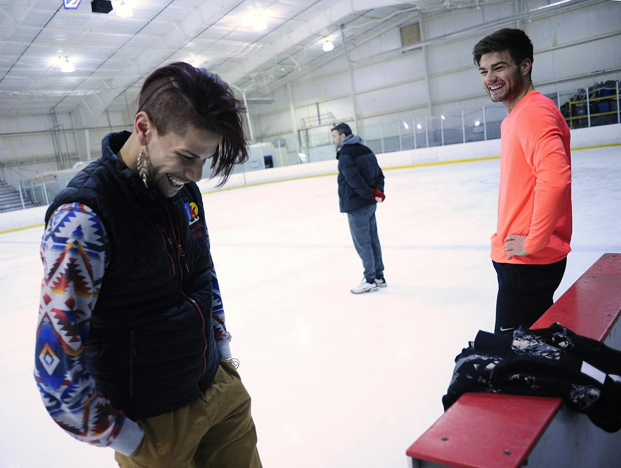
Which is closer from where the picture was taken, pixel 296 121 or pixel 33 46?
pixel 33 46

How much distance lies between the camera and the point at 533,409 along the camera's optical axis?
1197mm

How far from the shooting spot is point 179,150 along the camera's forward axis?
0.99 meters

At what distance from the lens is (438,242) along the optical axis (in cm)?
552

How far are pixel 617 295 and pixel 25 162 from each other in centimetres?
2541

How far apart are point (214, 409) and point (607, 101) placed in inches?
611

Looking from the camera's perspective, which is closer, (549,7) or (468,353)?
(468,353)

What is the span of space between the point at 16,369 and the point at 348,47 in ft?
73.9

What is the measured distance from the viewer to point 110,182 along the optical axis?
97cm

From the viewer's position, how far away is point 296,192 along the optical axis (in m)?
13.2

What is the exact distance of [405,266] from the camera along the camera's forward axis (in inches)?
188

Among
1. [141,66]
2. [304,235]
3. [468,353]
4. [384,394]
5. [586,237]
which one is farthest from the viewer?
[141,66]

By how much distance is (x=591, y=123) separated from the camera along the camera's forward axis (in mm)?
13594

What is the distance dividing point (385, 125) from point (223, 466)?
1789cm

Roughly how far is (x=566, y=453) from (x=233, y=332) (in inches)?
105

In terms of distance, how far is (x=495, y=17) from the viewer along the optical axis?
18.8 meters

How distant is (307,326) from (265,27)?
14.4m

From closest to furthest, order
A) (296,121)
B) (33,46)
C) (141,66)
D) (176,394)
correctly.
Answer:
1. (176,394)
2. (33,46)
3. (141,66)
4. (296,121)

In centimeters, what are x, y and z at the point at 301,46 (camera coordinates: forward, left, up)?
(2166, 38, 841)

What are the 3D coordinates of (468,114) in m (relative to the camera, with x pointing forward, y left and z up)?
(15.86, -5.19, 3.93)

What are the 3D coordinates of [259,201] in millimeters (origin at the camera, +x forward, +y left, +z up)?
(12336, 1308, 818)

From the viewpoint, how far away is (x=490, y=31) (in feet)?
61.5
